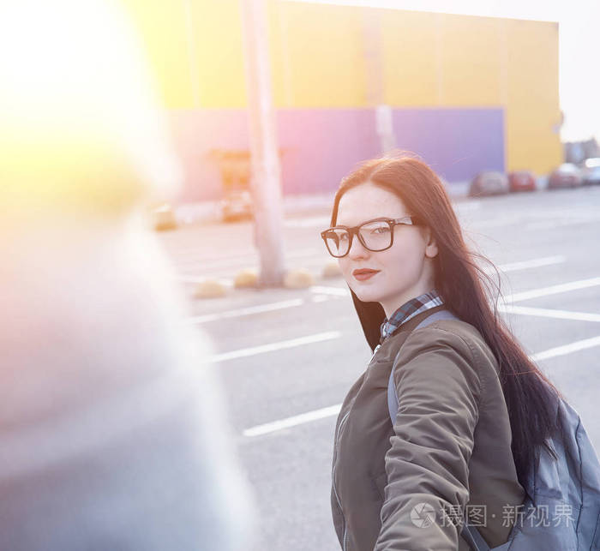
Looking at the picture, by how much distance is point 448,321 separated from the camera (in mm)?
1602

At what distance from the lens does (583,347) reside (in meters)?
6.66

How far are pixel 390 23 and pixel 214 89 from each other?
10.4 m

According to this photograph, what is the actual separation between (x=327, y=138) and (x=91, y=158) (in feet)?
100

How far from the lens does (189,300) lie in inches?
441

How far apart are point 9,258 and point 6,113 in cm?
246

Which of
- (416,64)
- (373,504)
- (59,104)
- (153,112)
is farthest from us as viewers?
(416,64)

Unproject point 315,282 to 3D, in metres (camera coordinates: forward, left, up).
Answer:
(11.98, -0.27, -0.12)

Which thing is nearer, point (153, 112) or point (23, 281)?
point (23, 281)

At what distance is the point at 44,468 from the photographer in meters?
4.56

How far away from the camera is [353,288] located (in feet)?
5.97

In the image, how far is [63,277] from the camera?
8.91 meters

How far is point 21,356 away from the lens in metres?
7.45

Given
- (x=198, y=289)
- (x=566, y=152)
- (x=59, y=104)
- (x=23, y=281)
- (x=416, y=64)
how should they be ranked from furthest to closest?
(x=566, y=152) → (x=416, y=64) → (x=198, y=289) → (x=23, y=281) → (x=59, y=104)

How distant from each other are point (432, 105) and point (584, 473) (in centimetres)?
3804

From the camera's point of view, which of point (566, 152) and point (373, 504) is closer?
point (373, 504)

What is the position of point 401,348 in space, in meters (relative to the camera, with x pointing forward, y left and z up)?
(1.52, -0.22, -0.16)

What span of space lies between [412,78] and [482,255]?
37.3 metres

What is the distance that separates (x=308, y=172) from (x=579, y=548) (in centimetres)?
3400

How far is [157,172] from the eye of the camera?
6562 mm

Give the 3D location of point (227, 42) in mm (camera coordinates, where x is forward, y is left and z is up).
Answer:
(31969, 3336, 10737)

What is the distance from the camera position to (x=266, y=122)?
441 inches
